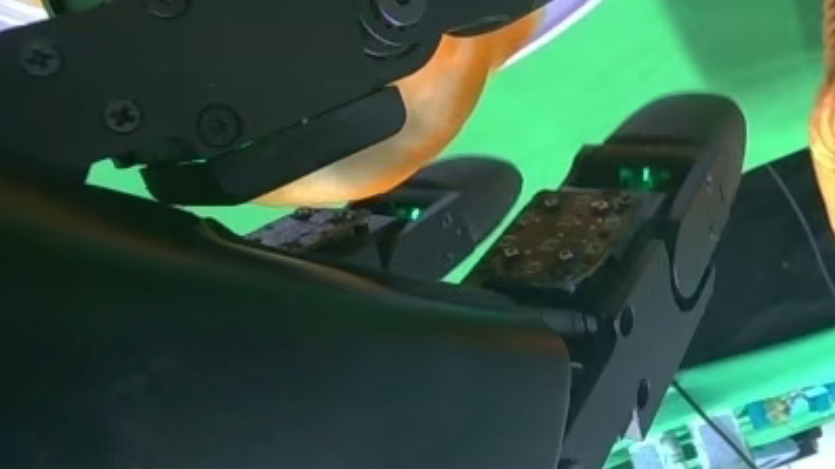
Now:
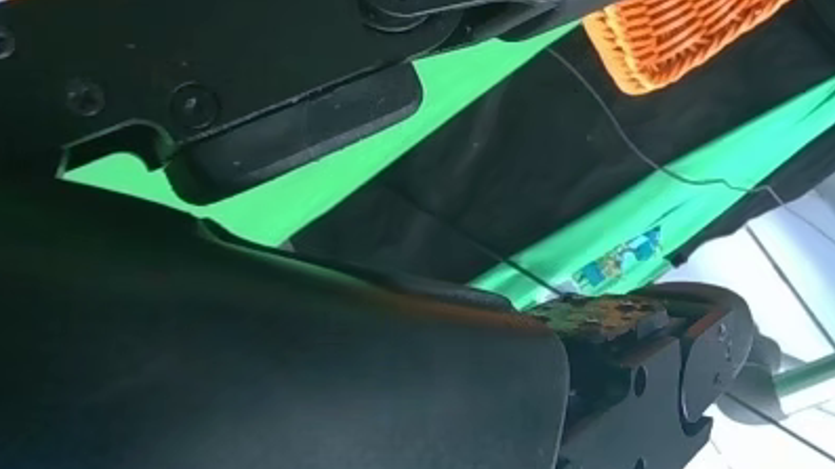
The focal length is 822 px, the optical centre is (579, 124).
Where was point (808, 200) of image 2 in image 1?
out of view
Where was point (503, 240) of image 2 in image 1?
hidden
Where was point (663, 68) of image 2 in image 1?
out of view
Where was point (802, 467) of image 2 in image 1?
out of view
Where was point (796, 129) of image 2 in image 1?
out of view
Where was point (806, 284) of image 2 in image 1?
out of view
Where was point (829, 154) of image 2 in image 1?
out of view
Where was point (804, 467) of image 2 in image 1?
out of view
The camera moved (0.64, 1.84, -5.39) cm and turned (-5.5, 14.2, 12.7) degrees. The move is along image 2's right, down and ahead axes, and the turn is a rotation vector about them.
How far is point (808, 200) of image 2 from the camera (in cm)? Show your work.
Same point in image 1: out of view, so can't triangulate
Estimated depth ≈ 168.6 cm
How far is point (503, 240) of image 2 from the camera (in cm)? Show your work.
Same point in image 1: hidden, so can't triangulate
Estimated depth ≈ 84.6 cm
